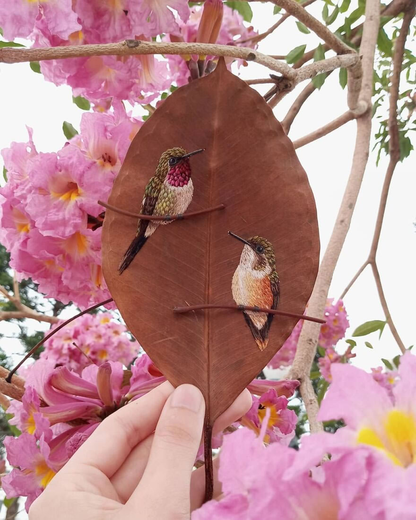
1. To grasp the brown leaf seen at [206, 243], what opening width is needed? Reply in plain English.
Around 0.093 m, I'd say.
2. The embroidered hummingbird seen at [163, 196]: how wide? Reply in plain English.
That'd be about 0.020 m.
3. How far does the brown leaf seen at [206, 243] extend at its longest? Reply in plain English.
I'd guess 0.155 m.
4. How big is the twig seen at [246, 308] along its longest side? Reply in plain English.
It's 0.066 m long.
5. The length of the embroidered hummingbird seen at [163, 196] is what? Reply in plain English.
It comes to about 0.063 m.
